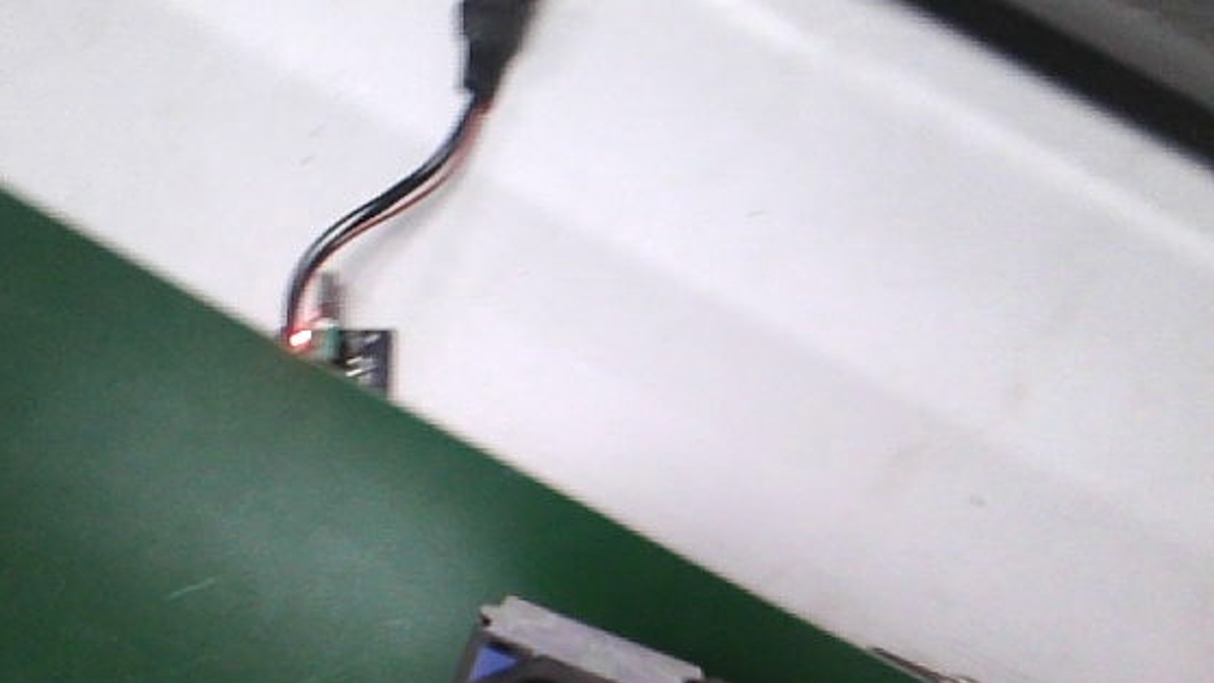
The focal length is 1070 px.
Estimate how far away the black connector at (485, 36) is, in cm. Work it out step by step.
Actual size ≈ 1.8 cm
Opposite edges: (461, 28), (519, 47)
Apparent size = sqrt((519 - 461)^2 + (47 - 28)^2) = 61 px
Depth = focal length * actual size / apparent size = 1070 * 1.8 / 61 = 31.6 cm
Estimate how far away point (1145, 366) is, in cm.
30.9
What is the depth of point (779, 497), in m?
0.31
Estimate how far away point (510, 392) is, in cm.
31.9
